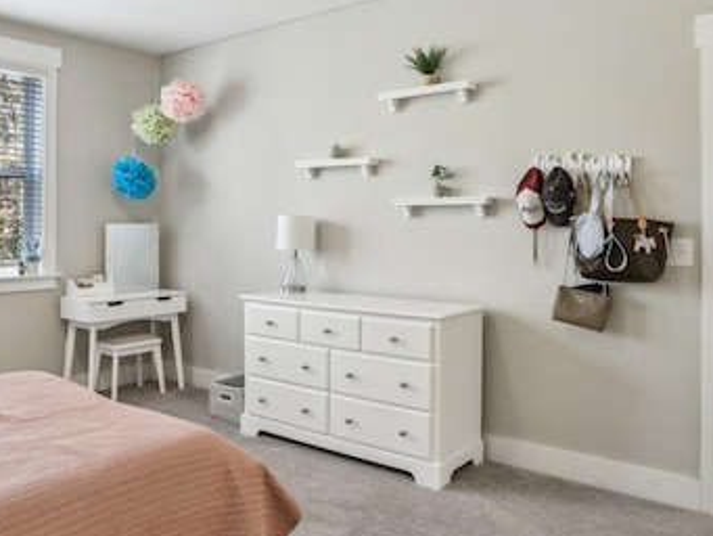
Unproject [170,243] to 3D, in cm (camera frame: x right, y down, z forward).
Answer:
(-143, -19, 494)

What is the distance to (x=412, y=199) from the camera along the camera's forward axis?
3.50 meters

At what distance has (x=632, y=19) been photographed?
2875 mm

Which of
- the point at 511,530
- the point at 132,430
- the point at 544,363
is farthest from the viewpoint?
the point at 544,363

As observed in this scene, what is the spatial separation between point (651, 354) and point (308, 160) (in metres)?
2.23

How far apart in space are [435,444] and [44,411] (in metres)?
1.68

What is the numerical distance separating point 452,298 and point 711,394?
1.26 metres

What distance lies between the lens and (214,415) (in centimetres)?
409

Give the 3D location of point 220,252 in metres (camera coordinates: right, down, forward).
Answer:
(-0.97, -0.12, 4.62)

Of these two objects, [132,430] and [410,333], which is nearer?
[132,430]

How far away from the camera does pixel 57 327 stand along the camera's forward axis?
14.3 ft

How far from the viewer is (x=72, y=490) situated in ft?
5.34

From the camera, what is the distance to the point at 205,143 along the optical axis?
463cm

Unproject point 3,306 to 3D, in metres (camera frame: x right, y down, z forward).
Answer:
(-2.23, 0.24, 4.08)

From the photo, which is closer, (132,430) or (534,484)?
(132,430)

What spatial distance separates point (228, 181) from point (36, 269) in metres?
1.40

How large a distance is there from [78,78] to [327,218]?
206 centimetres

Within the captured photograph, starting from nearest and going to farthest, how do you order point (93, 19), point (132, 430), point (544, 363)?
point (132, 430) < point (544, 363) < point (93, 19)

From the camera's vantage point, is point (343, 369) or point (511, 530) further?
point (343, 369)

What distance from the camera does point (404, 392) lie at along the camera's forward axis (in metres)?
3.11

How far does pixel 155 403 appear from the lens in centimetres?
437

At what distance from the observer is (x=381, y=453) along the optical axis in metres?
3.22

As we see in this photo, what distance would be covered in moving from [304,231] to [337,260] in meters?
0.29
